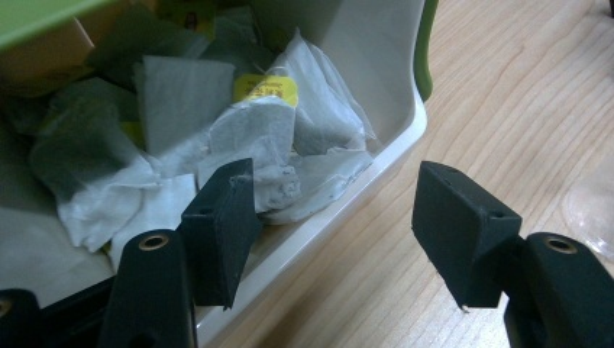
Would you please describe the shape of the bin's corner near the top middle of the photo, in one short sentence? The bin's corner is rounded.
Which is farther from the spot the photo was taken from, the point at [203, 263] or the point at [219, 92]? The point at [219, 92]
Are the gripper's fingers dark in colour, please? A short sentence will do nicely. Yes, the gripper's fingers are black.
distance from camera to the yellow tag at [268, 89]? Approx. 131 mm
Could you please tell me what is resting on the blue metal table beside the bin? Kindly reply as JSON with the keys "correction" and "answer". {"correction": "The table is not blue metal; it has a light brown wood-grain surface.", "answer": "A clear, rounded object is partly visible on the table at the right edge of the photo."}
